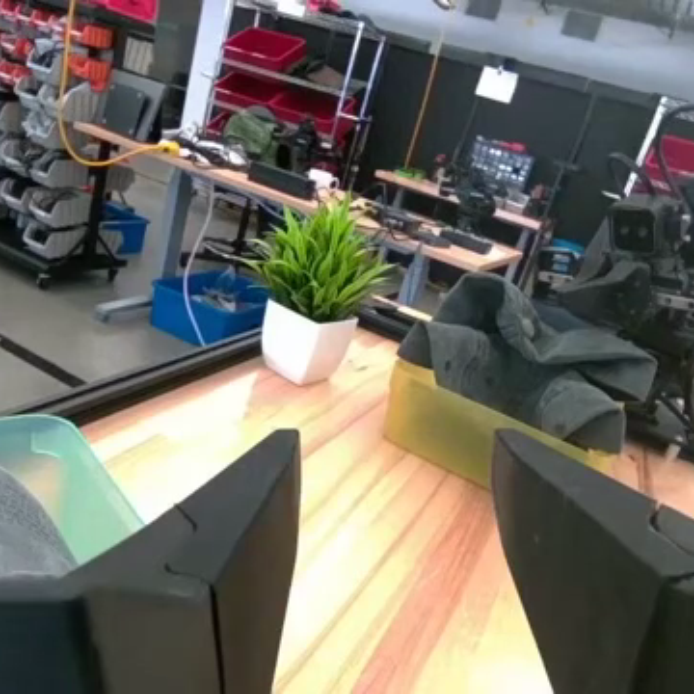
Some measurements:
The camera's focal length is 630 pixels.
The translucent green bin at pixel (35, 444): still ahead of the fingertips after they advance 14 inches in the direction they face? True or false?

False.

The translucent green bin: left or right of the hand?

Left.

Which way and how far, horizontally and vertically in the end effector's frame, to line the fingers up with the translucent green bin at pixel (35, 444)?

Left by 6.4 inches, down by 3.6 inches.

